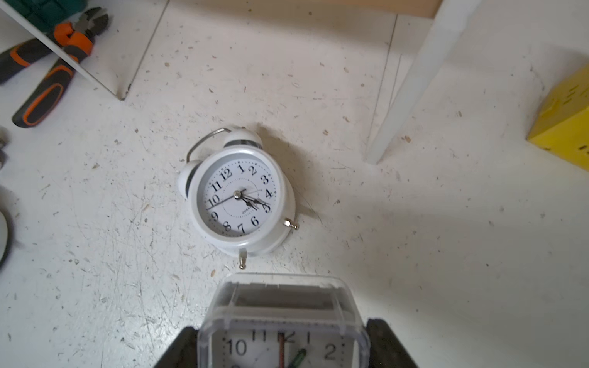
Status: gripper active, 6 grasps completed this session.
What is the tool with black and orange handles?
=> A pair of pliers
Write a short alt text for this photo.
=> A white twin-bell alarm clock lies on a scuffed white surface, with another clock at the bottom edge and tools nearby.
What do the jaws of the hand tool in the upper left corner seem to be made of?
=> Metal
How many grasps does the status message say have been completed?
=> 6 grasps
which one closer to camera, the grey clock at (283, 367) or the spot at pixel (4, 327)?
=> Pretty sure it's the grey clock at (283, 367).
